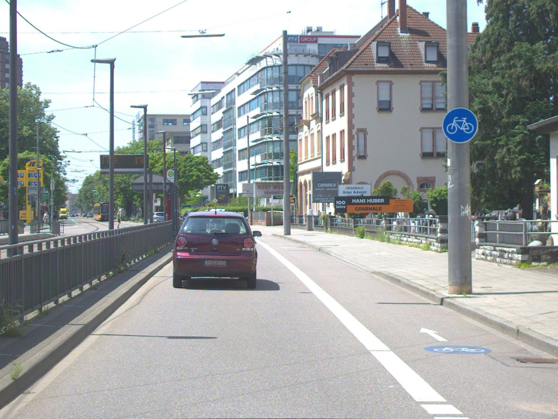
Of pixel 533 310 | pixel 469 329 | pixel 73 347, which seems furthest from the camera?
pixel 533 310

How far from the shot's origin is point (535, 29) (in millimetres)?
46463

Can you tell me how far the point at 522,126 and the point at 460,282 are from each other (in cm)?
2224

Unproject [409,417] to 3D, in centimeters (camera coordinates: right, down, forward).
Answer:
(98, 154, 896)

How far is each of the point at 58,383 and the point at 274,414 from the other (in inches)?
96.6

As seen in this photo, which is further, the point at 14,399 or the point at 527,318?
the point at 527,318

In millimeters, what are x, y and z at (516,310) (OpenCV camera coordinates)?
(3553, 1496, 17942)

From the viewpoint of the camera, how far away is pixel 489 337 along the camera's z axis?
15.3 metres

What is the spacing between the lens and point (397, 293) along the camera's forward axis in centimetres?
2309

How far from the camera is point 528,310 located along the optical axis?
1771cm

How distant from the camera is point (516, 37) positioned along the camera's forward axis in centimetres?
4638

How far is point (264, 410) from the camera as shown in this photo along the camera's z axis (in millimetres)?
9173

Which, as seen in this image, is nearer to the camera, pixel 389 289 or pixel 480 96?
pixel 389 289

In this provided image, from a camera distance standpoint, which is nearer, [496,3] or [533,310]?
[533,310]

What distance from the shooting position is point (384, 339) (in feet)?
48.4

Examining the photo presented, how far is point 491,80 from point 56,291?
3408cm

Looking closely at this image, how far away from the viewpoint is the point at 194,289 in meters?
23.4

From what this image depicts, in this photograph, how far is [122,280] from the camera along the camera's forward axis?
23525 mm

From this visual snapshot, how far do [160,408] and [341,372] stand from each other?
3.00 metres

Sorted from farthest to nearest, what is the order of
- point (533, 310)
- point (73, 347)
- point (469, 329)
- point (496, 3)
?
point (496, 3) > point (533, 310) > point (469, 329) > point (73, 347)

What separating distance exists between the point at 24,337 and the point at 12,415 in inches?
157

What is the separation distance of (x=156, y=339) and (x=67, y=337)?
1.34 metres

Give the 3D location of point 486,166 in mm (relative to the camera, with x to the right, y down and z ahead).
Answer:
(8356, -1724, 48170)
